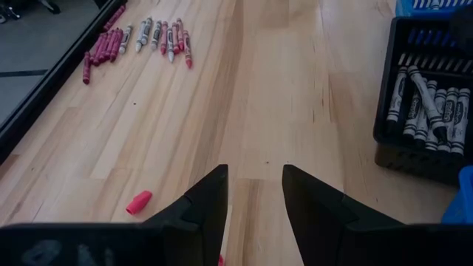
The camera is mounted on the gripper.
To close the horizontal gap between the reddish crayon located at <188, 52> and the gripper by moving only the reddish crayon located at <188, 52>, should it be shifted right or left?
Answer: right
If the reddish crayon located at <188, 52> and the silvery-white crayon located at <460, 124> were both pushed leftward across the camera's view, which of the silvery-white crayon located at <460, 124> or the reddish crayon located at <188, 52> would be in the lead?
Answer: the reddish crayon
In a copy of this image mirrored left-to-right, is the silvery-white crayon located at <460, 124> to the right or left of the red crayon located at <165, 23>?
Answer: left
